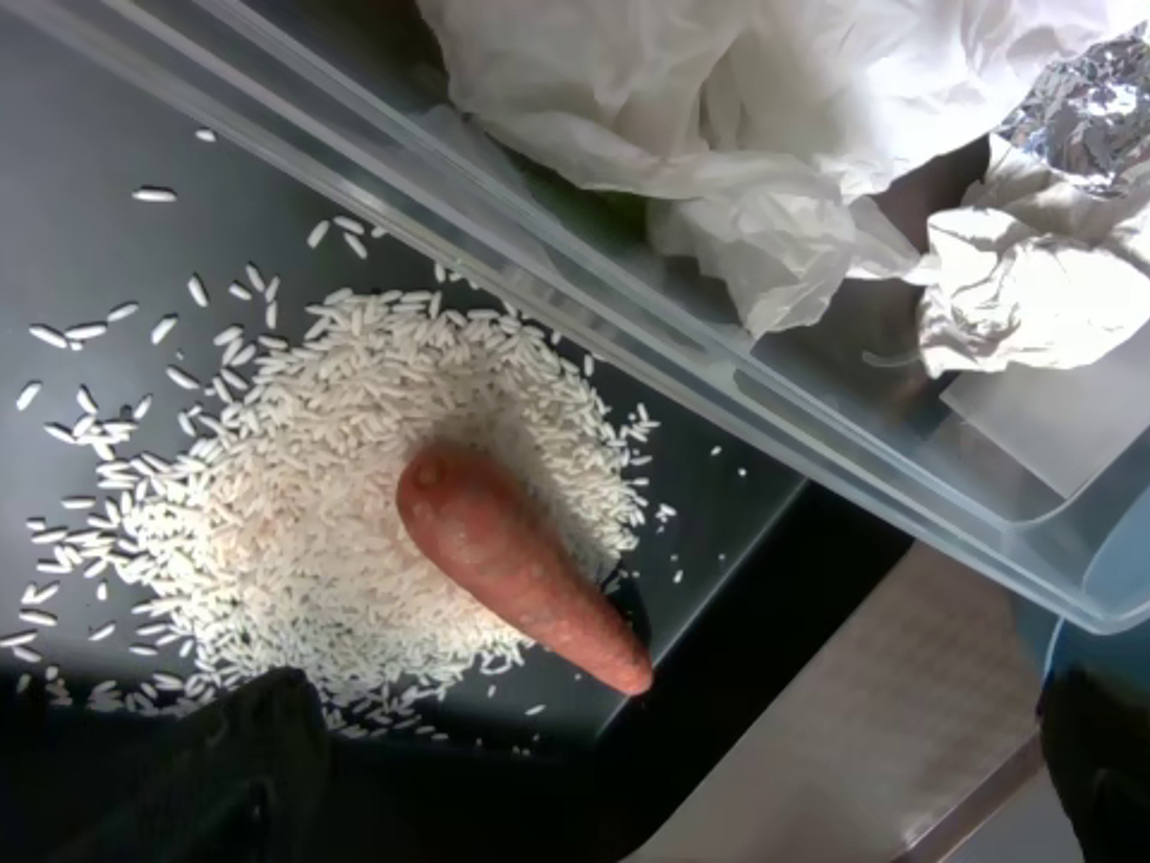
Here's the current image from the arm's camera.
- Where in the image can you see the orange carrot? Don't guess: give "unknown" if it isn't shown.
- (x=516, y=569)
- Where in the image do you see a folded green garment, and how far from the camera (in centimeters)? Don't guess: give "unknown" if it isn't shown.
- unknown
